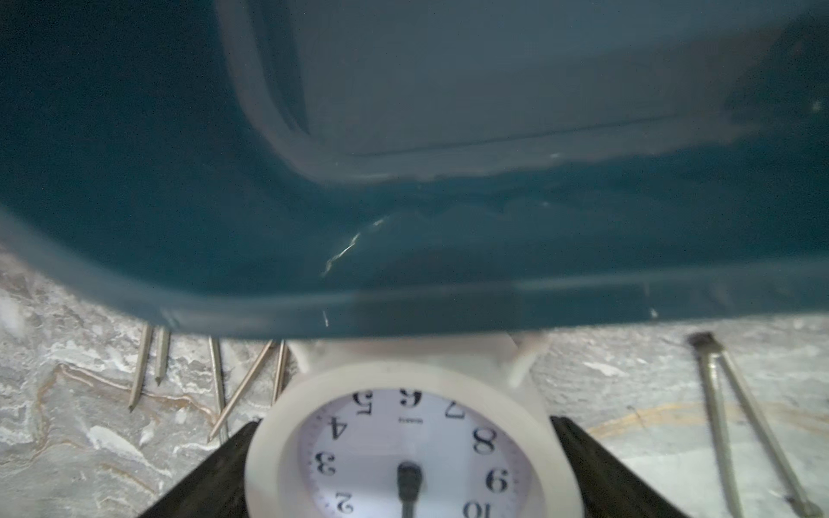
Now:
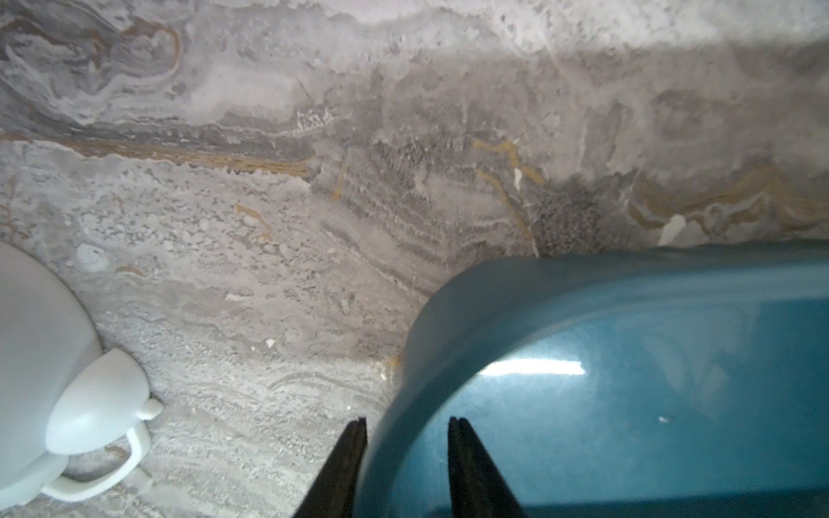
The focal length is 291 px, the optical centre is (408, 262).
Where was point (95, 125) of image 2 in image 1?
out of view
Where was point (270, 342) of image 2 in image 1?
out of view
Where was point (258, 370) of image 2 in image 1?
out of view
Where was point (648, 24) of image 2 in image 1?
out of view
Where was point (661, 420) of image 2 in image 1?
out of view
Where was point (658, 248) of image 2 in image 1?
out of view
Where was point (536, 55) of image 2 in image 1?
out of view
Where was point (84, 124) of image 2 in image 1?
out of view
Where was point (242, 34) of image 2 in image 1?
out of view
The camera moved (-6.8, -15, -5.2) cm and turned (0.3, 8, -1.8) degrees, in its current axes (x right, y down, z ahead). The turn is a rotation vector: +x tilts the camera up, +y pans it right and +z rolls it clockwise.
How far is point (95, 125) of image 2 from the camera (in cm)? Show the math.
Match in image 1: out of view, so can't triangulate
Depth by eye ~ 9.6 cm
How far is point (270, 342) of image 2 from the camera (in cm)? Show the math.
Match in image 1: out of view, so can't triangulate
Depth by eye ~ 11.6 cm
